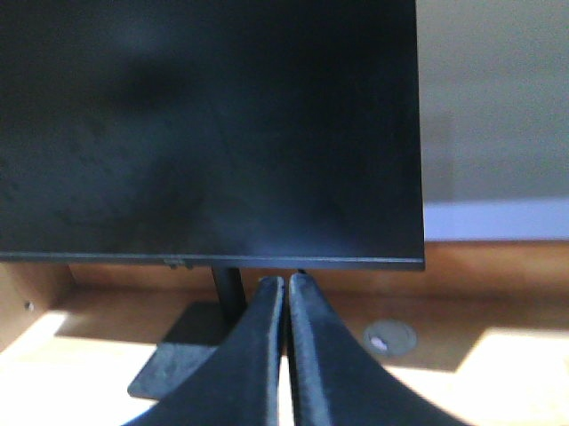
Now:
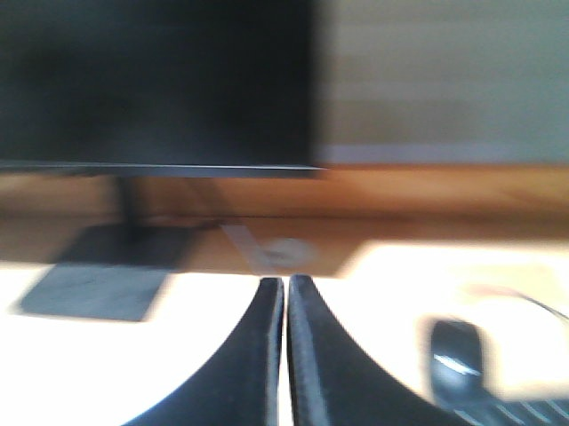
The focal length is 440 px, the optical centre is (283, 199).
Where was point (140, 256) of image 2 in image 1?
hidden
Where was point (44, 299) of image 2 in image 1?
[152, 383]
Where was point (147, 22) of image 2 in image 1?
[250, 129]
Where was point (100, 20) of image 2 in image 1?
[208, 129]
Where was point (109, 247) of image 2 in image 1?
[209, 327]
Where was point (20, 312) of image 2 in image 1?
[130, 397]
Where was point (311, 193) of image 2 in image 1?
hidden
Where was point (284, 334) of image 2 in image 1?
moved
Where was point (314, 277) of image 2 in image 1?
[420, 370]
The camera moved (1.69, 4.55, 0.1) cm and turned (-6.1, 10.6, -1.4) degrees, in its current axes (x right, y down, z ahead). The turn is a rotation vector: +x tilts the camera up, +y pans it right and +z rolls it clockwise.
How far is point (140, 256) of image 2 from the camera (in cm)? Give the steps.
In image 1: hidden, so can't triangulate
Depth ≈ 58.4 cm
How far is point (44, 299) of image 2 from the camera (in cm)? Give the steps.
In image 1: (152, 383)
Lens distortion: small
Corrected for the turn = (152, 383) rotated by (6.1, -10.6, 1.4) degrees = (60, 337)
Shift in y = 337 − 299 = 38 px
Pixels from centre = 337 − 199 = 138 px
Depth = (focal length × move down − pixels from centre × move ahead) ÷ shift = (440 × 4.55 − 138 × 0.1) ÷ 38 = (2002 − 13.8) ÷ 38 = 1988.2 ÷ 38 = 52.3 cm
